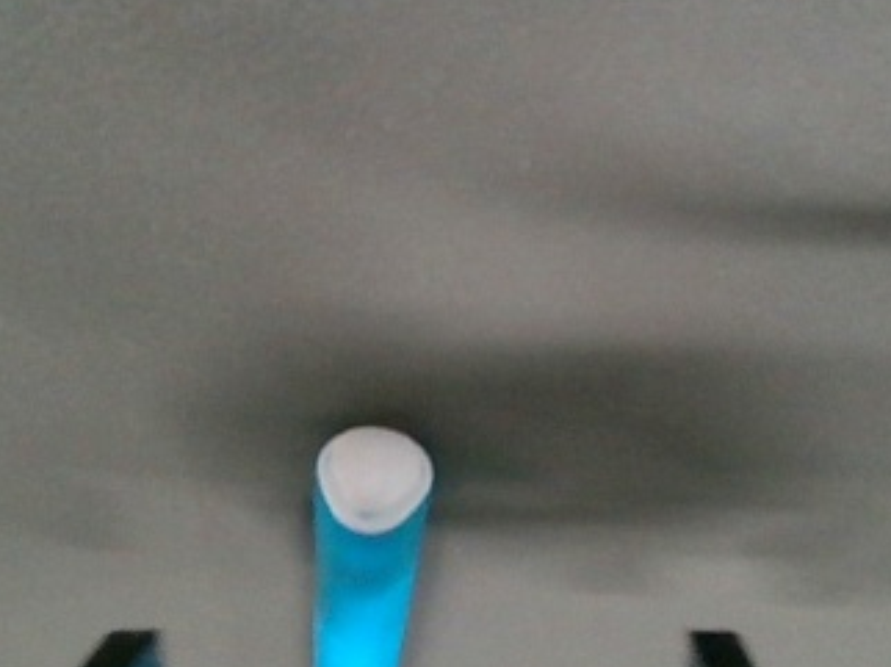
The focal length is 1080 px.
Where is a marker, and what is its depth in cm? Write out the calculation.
Position in the image: (363, 604)
Edges: (314, 610), (411, 612)
Span in the image = sqrt((411 - 314)^2 + (612 - 610)^2) = 97 px
True span: about 1.5 cm
Depth = focal length * true span / span in the image = 1080 * 1.5 / 97 = 16.7 cm
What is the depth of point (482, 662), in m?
0.199
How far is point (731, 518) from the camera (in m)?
0.149
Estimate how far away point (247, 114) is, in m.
0.101
